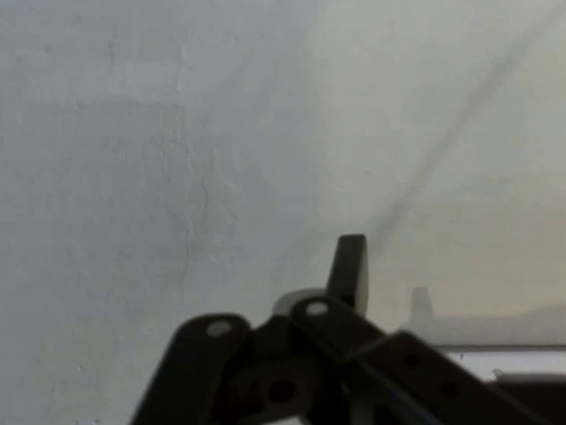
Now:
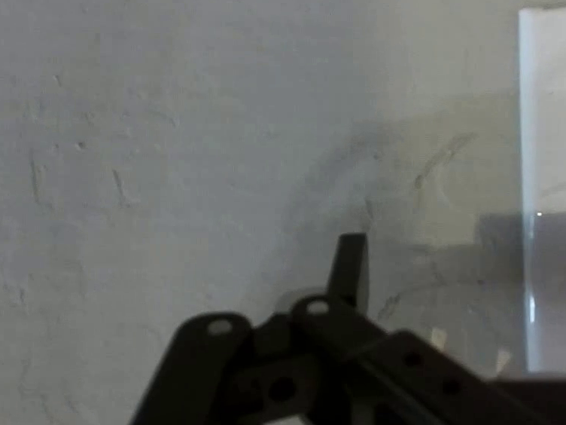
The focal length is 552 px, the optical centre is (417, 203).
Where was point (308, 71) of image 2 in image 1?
hidden
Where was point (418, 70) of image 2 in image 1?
hidden
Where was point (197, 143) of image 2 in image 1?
out of view
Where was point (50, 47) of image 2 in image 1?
[75, 343]
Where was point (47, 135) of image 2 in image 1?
[67, 413]
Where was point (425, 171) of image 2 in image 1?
out of view
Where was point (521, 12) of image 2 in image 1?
hidden
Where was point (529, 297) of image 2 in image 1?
out of view
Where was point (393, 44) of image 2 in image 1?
hidden
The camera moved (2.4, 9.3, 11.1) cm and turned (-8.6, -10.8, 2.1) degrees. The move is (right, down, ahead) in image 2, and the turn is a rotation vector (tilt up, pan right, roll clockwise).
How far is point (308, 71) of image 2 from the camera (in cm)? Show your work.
Same point in image 1: hidden, so can't triangulate
Estimated depth ≈ 19.4 cm
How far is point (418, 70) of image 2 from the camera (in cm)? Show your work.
Same point in image 1: hidden, so can't triangulate
Estimated depth ≈ 18.6 cm
